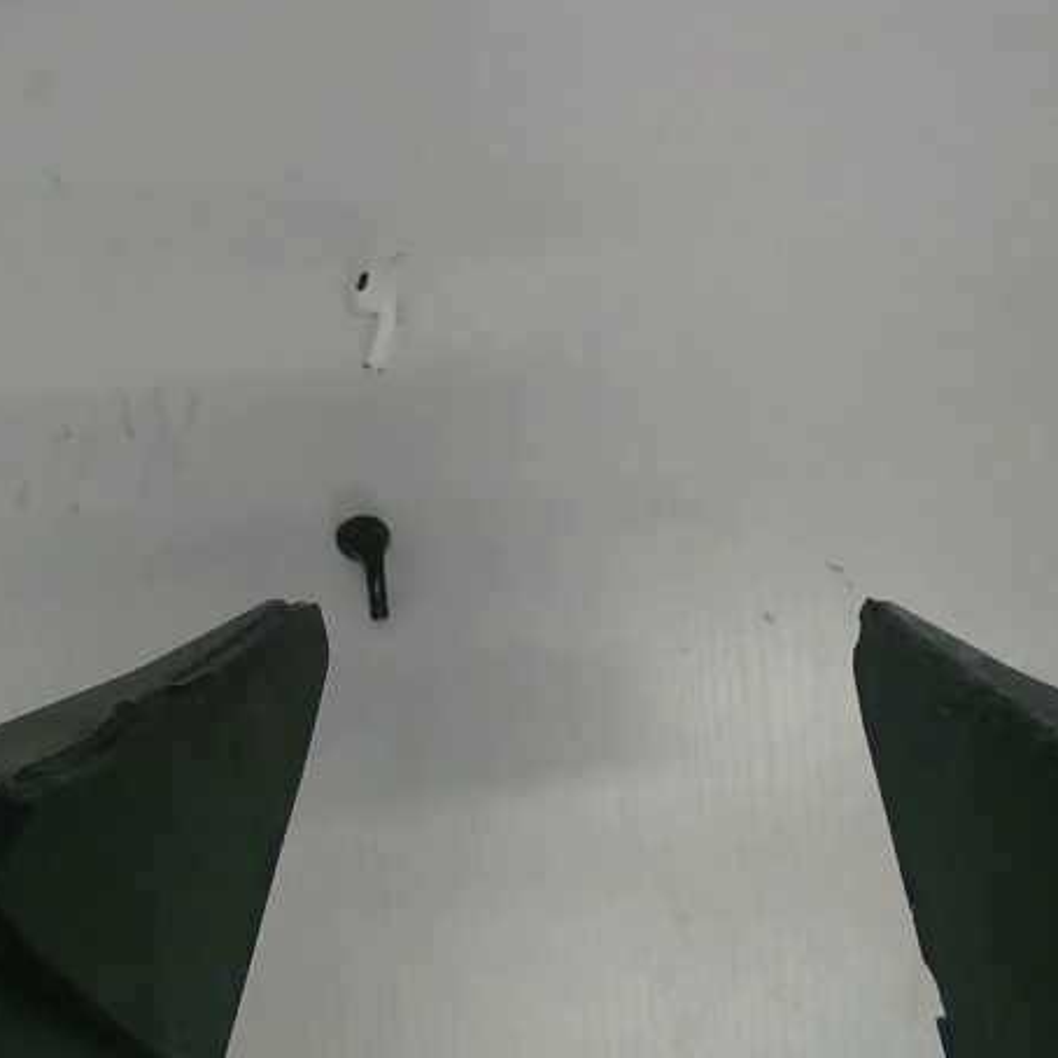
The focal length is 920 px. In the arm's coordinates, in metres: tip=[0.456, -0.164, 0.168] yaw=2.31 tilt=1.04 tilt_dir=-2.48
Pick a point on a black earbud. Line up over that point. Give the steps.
Black earbud: at (362, 539)
Spot straight below the gripper: (533, 633)
Offset right in the image ≈ -0.053 m
Offset up in the image ≈ 0.028 m
Image right, in the arm's axes = (cos(yaw), sin(yaw)) = (cos(2.31), sin(2.31)) = (-0.674, 0.739)
Image up, in the arm's axes = (-sin(yaw), cos(yaw)) = (-0.739, -0.674)
Move = offset right * image right + offset up * image up = -0.053 * (-0.674, 0.739) + 0.028 * (-0.739, -0.674) = (0.015, -0.058) m
New position = tip + move = (0.456, -0.164) + (0.015, -0.058) = (0.471, -0.222) m
Distance to move = sqrt(0.015^2 + (-0.058)^2) = 0.060 m
Lined up already (within 0.02 m)? 0.060 >= 0.02, so no
